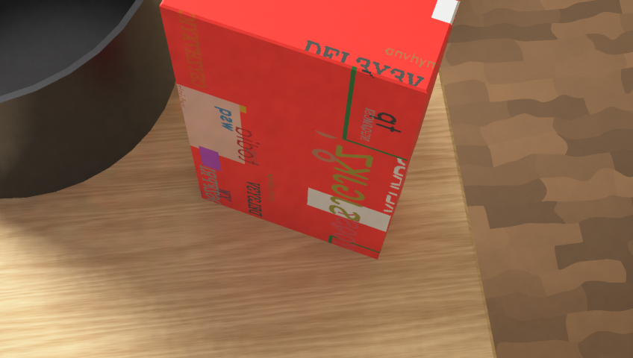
The range from the camera to the box seen at [307, 106] is 12.3 inches.
The range from the camera to point [225, 95] is 12.9 inches.
The range from the camera to point [312, 206] is 15.5 inches.
